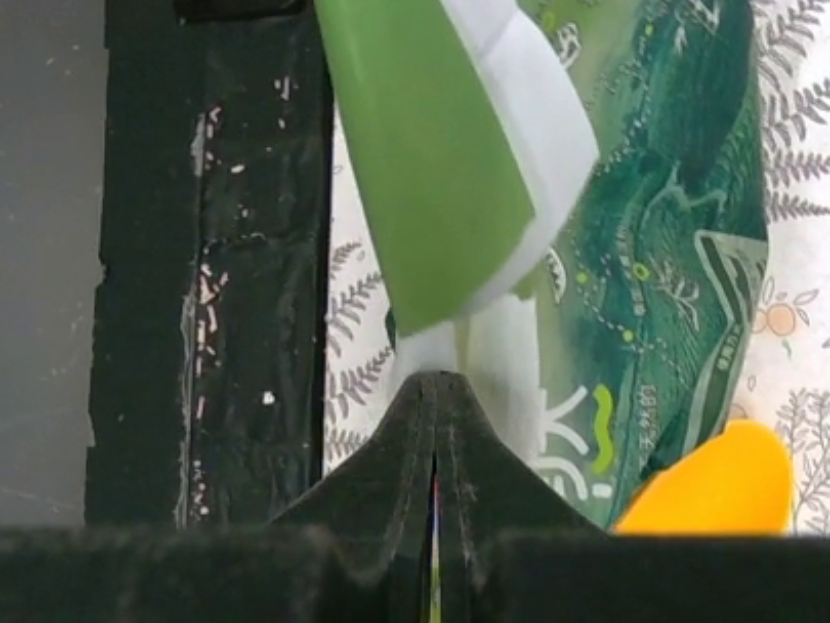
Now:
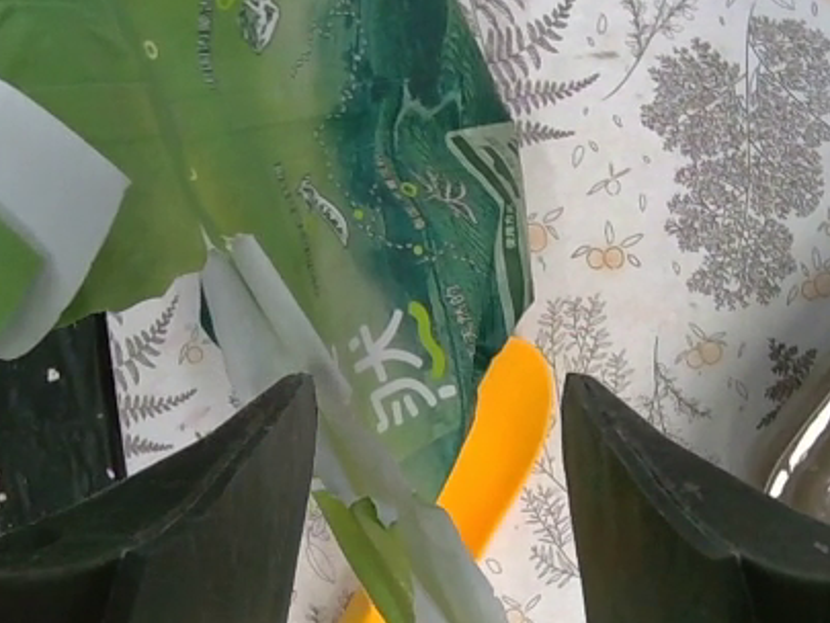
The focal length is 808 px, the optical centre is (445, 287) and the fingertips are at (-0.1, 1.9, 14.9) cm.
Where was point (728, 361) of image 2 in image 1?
out of view
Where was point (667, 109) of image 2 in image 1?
out of view
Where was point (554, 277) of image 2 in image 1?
[800, 366]
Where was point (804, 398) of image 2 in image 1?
out of view
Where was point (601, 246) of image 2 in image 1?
out of view
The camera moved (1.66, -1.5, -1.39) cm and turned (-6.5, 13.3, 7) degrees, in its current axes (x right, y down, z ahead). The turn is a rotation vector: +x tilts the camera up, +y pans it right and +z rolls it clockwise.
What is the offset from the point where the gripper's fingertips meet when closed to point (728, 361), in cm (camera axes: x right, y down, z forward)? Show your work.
Match in image 1: out of view, so can't triangulate
Estimated depth ≈ 36.2 cm
Right of the camera = (x - centre x) × depth / focal length = (728 - 445) × 36.2 / 808 = 12.7 cm
Down from the camera = (y - centre y) × depth / focal length = (361 - 287) × 36.2 / 808 = 3.3 cm
From the fingertips = (right, down, depth) - fingertips = (12.7, 3.3, 36.2) - (-0.1, 1.9, 14.9) = (12.8, 1.4, 21.3) cm
Would the fingertips close on that exact spot? no
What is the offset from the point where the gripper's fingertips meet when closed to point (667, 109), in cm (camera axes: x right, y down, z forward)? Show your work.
Match in image 1: out of view, so can't triangulate
Estimated depth ≈ 35.9 cm
Right of the camera = (x - centre x) × depth / focal length = (667 - 445) × 35.9 / 808 = 9.9 cm
Down from the camera = (y - centre y) × depth / focal length = (109 - 287) × 35.9 / 808 = -7.9 cm
From the fingertips = (right, down, depth) - fingertips = (9.9, -7.9, 35.9) - (-0.1, 1.9, 14.9) = (10.0, -9.8, 21.0) cm
Would the fingertips close on that exact spot? no
